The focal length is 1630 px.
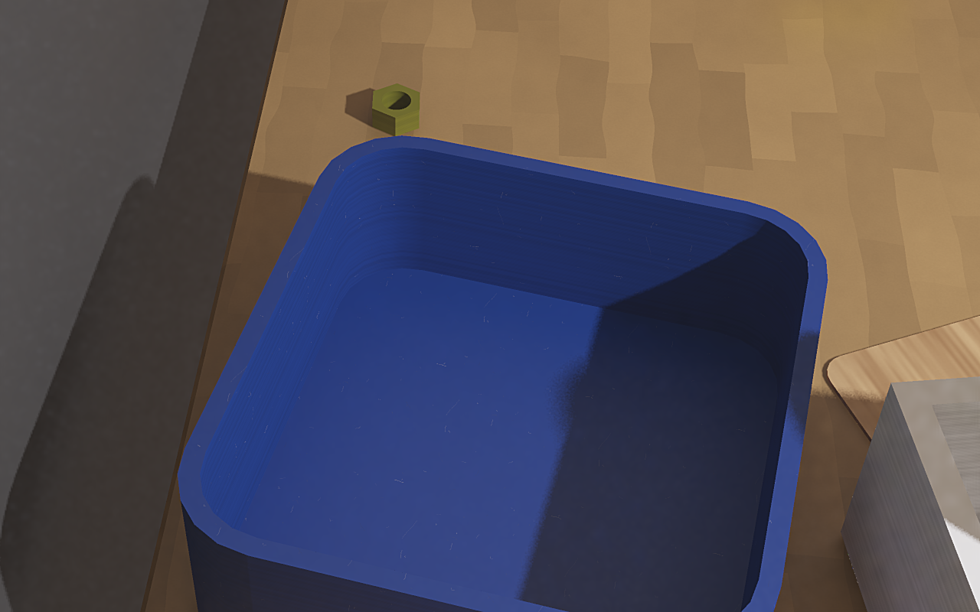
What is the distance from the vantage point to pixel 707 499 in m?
0.54

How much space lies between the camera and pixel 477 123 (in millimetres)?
675

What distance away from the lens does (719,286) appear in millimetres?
578

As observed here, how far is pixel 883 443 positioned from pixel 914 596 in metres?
0.05

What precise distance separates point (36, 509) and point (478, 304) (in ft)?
0.56

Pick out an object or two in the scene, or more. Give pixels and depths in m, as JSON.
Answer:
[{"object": "bin", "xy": [509, 396], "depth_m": 0.569}]

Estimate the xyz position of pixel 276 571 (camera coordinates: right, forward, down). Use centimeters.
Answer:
(-5.9, 44.8, 7.3)

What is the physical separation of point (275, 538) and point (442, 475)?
60mm

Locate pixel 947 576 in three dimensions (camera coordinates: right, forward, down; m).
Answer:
(0.126, 0.448, 0.075)

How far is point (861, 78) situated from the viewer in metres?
0.71

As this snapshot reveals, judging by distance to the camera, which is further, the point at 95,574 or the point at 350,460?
the point at 95,574

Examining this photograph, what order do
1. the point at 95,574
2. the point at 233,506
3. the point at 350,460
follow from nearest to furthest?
the point at 233,506 < the point at 350,460 < the point at 95,574

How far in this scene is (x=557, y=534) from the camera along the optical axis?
20.82 inches

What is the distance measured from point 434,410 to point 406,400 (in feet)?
0.04

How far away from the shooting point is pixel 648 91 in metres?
0.69

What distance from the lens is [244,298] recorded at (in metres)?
0.60

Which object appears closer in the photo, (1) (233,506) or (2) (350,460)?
(1) (233,506)

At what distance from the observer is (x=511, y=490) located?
54.0 cm
